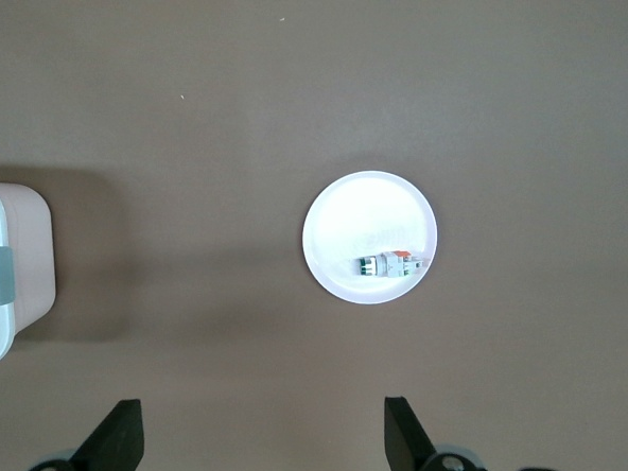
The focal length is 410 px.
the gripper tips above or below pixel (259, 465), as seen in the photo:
above
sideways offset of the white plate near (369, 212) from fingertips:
right 12 cm
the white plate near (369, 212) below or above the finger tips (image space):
above
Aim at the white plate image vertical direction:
up
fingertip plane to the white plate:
42 cm
